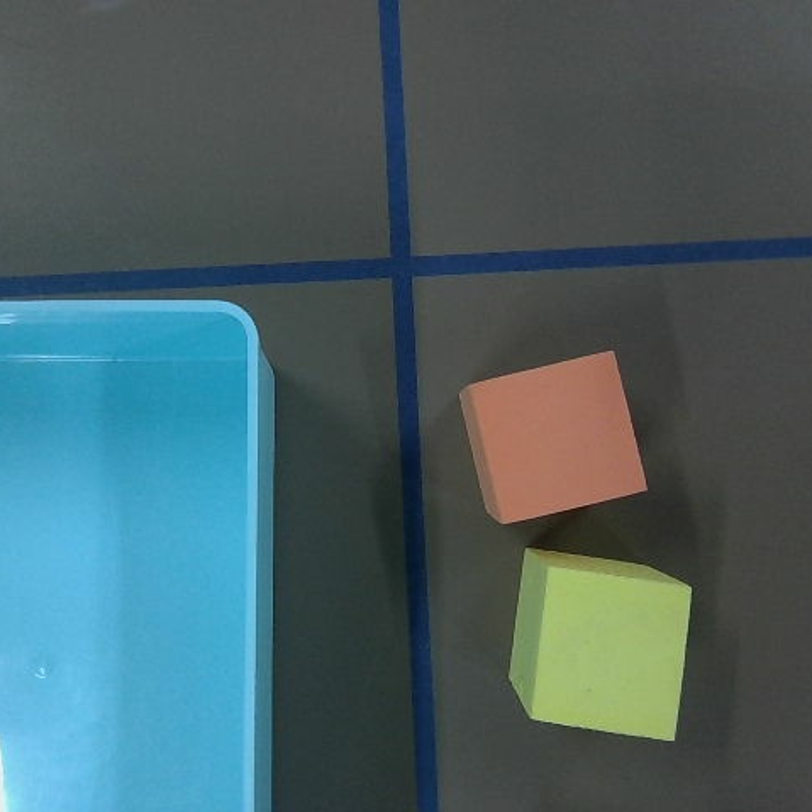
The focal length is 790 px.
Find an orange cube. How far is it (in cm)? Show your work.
Position in the image: (551, 436)
Edges: (535, 368), (569, 510)
Apparent size = sqrt((569 - 535)^2 + (510 - 368)^2) = 146 px
Physical size: about 6.1 cm
Distance = focal length * physical size / apparent size = 790 * 6.1 / 146 = 33.0 cm
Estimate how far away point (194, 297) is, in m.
0.395
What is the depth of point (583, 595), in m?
0.329
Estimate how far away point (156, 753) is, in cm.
38.5
